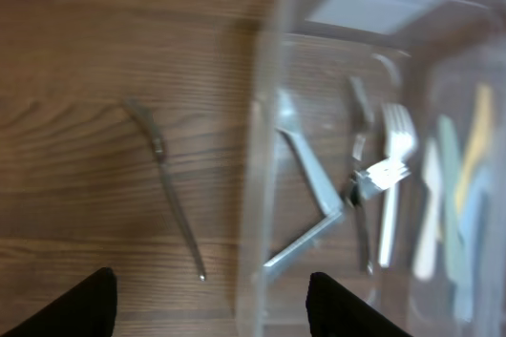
Measured left/right from the fingertips, the metal fork at (402, 141) sits 200 mm to the right.
The distance between the lens and the metal fork at (402, 141) is 326 mm.
